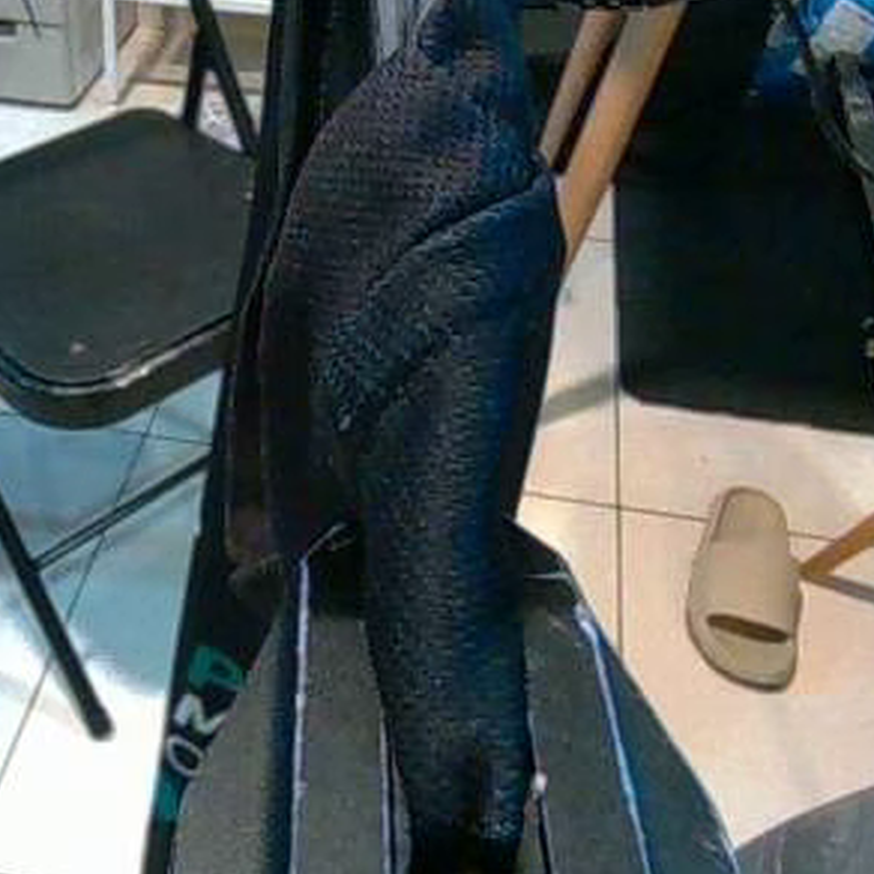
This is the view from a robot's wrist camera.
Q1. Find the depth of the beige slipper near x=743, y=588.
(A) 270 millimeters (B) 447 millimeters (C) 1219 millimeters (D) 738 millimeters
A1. (C)

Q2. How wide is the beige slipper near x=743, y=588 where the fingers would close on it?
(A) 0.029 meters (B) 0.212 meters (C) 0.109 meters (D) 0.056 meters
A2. (C)

